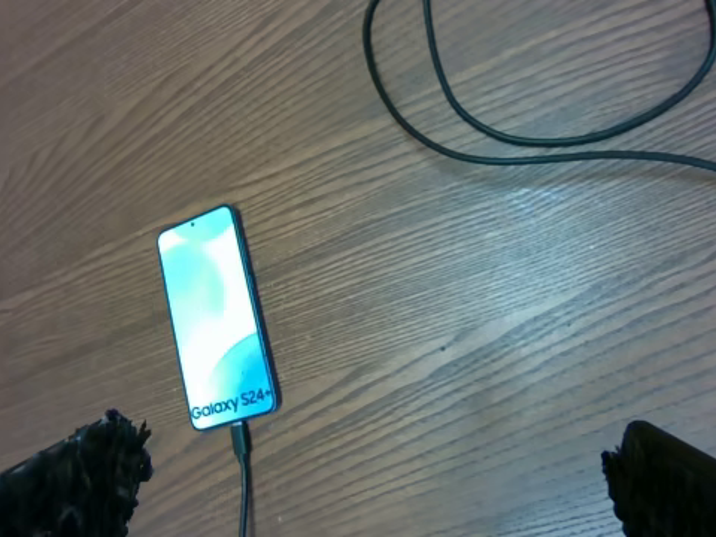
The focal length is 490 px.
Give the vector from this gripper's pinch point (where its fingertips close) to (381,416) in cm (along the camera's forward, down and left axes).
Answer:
(22.5, 6.4, -1.0)

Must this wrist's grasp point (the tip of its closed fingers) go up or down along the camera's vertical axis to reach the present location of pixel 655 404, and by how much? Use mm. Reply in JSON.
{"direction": "down", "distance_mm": 43}

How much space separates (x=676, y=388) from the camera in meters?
0.26

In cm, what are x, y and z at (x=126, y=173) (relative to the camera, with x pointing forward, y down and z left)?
(42.6, -8.1, 19.8)

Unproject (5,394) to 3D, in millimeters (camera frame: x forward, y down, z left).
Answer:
(450, 113, 315)

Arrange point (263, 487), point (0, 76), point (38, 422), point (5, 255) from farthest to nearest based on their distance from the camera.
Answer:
point (0, 76) → point (5, 255) → point (38, 422) → point (263, 487)

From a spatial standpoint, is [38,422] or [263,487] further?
[38,422]

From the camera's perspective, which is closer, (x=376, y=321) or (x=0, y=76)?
(x=376, y=321)

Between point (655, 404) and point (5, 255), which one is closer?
point (655, 404)

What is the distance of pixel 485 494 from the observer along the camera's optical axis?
0.29m

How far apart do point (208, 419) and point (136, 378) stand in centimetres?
8.1

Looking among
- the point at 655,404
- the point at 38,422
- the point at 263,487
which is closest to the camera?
the point at 655,404

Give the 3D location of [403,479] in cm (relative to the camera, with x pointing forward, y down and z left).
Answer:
(31.0, 13.6, -3.0)

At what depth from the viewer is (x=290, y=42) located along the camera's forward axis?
0.38 meters

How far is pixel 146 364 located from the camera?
39.6 cm

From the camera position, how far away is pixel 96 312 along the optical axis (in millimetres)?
421

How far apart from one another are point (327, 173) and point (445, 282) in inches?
4.64

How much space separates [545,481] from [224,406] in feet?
0.73

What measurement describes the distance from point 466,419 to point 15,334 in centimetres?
40.8

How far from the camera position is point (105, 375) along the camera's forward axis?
16.14 inches

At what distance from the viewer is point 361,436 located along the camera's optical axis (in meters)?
0.32

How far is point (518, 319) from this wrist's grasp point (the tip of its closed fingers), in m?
0.22

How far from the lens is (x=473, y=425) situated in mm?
298

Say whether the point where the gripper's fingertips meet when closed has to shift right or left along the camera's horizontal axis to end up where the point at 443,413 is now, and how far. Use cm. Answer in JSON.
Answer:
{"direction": "right", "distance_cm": 4.9}

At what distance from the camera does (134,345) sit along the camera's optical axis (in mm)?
402

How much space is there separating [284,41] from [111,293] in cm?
25.1

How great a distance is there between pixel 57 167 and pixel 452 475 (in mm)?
432
